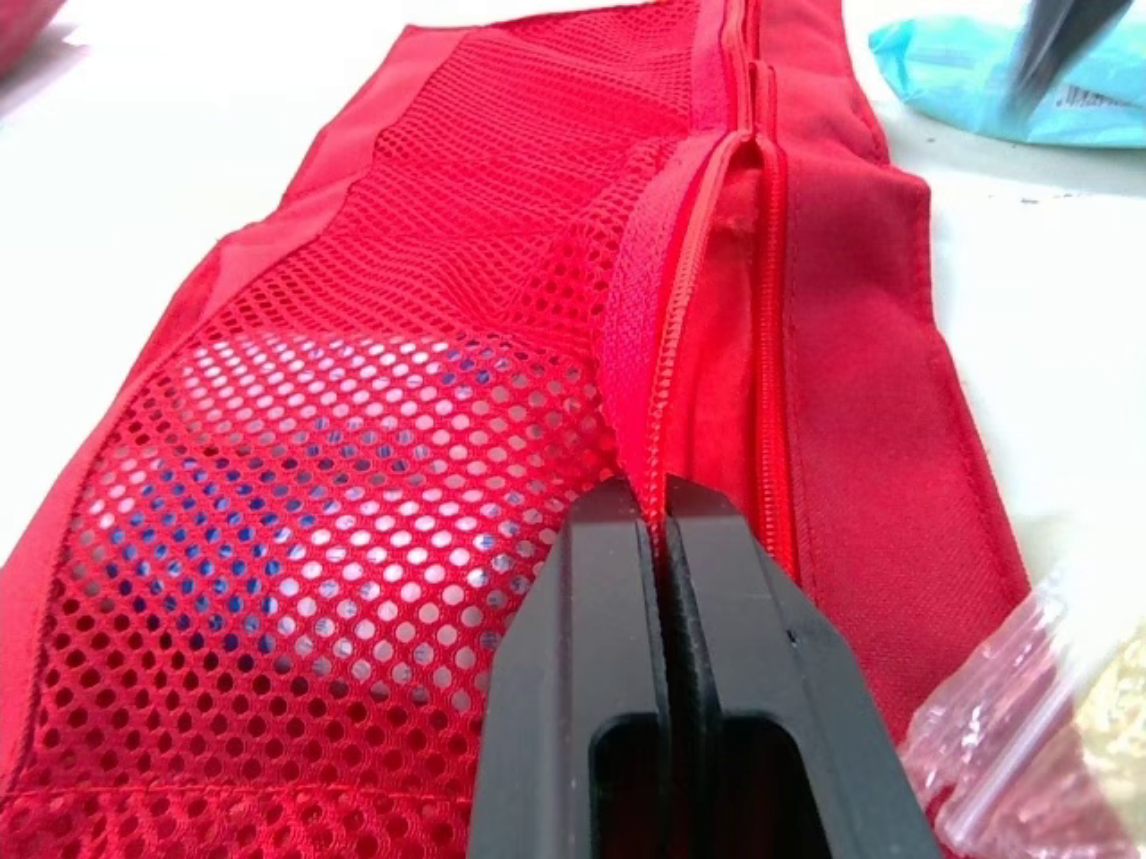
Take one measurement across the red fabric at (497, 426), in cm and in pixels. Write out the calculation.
Physical span ≈ 17.9 cm
Edge pixels: (19, 546), (929, 319)
Span in the image = √((929 - 19)² + (546 - 319)²) = 938 px
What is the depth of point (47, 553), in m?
0.11
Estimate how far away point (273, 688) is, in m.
0.09
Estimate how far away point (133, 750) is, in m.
0.09
